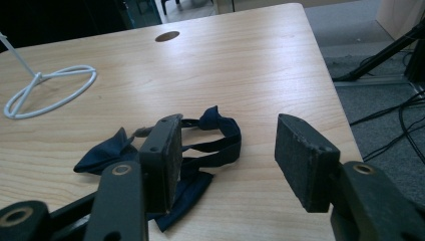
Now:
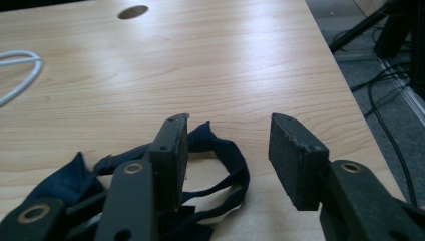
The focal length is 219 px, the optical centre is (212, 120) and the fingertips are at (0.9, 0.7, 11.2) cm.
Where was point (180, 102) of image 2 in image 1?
[198, 98]
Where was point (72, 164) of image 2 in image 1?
[116, 135]
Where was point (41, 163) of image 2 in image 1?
[94, 137]
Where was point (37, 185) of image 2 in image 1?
[89, 150]
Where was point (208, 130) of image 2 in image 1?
[216, 112]
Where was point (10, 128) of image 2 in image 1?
[73, 116]
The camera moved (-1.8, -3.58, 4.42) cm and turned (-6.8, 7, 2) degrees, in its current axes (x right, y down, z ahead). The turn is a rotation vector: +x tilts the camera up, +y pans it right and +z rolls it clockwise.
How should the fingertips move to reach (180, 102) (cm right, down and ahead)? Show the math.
Same point in image 1: (198, 98)
Lens distortion: small
Corrected for the turn = (198, 98) rotated by (6.8, -7, -2) degrees = (169, 72)
Disparity in y = 72 - 102 = -30 px
Pixels from centre = 72 - 120 = -48 px
Depth = (focal length · move down - pixels from centre · move ahead) / disparity = (219 · (-3.58) - (-48) · 4.42) / (-30) = (-784.02 - (-212.16)) / (-30) = -571.86 / (-30) = 19.1 cm
Right of the camera = (x - centre x) · depth / focal length = (180 - 212) · 19.1 / 219 = -2.8 cm
Down from the camera = (y - centre y) · depth / focal length = (102 - 120) · 19.1 / 219 = -1.6 cm
From the fingertips = (right, down, depth) - fingertips = (-2.8, -1.6, 19.1) - (0.9, 0.7, 11.2) = (-3.7, -2.3, 7.9) cm
Would the fingertips close on that exact spot? no
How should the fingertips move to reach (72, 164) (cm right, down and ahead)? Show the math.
Same point in image 1: (116, 135)
Lens distortion: small
Corrected for the turn = (116, 135) rotated by (6.8, -7, -2) degrees = (83, 113)
Disparity in y = 113 - 164 = -51 px
Pixels from centre = 113 - 120 = -7 px
Depth = (focal length · move down - pixels from centre · move ahead) / disparity = (219 · (-3.58) - (-7) · 4.42) / (-51) = (-784.02 - (-30.94)) / (-51) = -753.08 / (-51) = 14.8 cm
Right of the camera = (x - centre x) · depth / focal length = (72 - 212) · 14.8 / 219 = -9.5 cm
Down from the camera = (y - centre y) · depth / focal length = (164 - 120) · 14.8 / 219 = 3.0 cm
From the fingertips = (right, down, depth) - fingertips = (-9.5, 3.0, 14.8) - (0.9, 0.7, 11.2) = (-10.4, 2.3, 3.6) cm
Would the fingertips close on that exact spot? no
